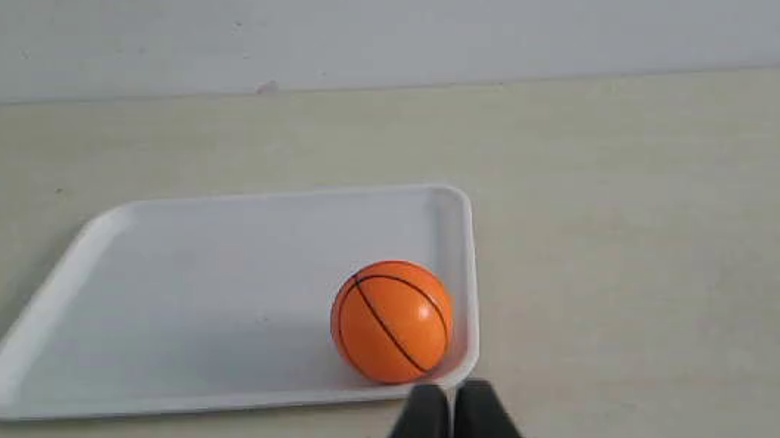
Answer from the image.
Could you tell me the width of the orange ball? Roughly 5.8 centimetres.
